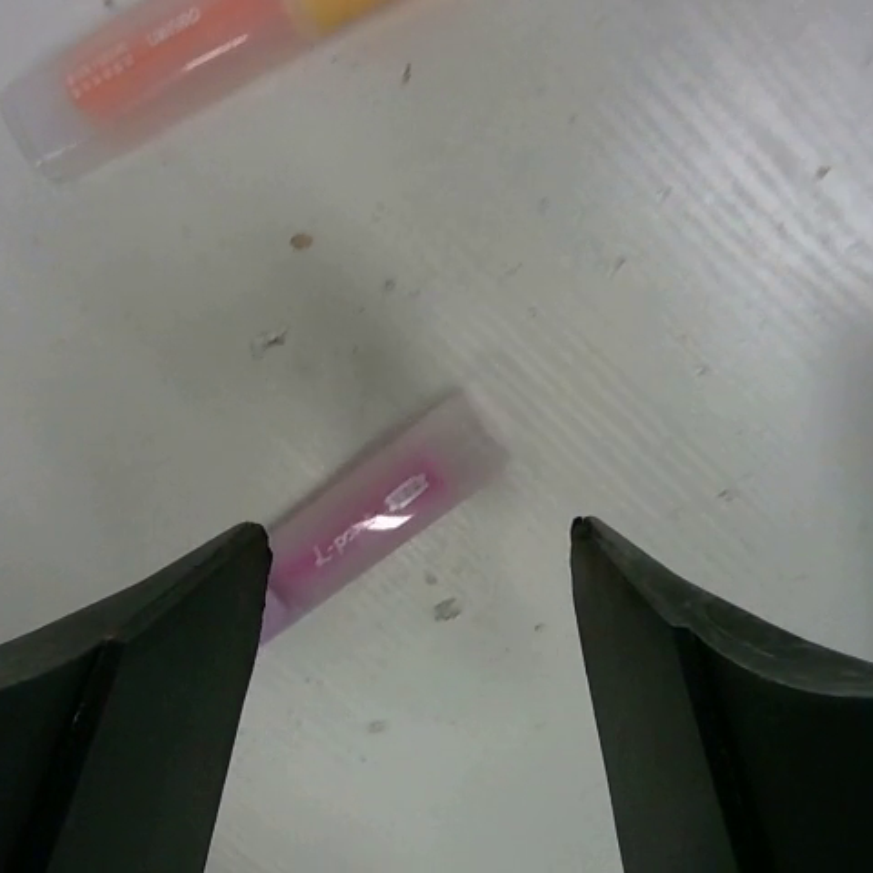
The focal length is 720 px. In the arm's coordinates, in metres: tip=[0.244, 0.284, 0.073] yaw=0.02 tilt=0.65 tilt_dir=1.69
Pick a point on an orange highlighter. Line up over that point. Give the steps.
Orange highlighter: at (162, 59)
Spot straight below the gripper: (436, 477)
Offset right in the picture ≈ -0.058 m
Offset up in the picture ≈ 0.099 m
Picture right, in the arm's axes = (cos(yaw), sin(yaw)) = (cos(0.02), sin(0.02)) = (1.000, 0.020)
Picture up, in the arm's axes = (-sin(yaw), cos(yaw)) = (-0.020, 1.000)
Move = offset right · picture right + offset up · picture up = -0.058 · (1.000, 0.020) + 0.099 · (-0.020, 1.000) = (-0.060, 0.098) m
Goal = tip + move = (0.244, 0.284) + (-0.060, 0.098) = (0.184, 0.382) m
Distance to move = √((-0.060)² + 0.098²) = 0.115 m
Already lined up (within 0.02 m)? 0.115 ≥ 0.02, so no
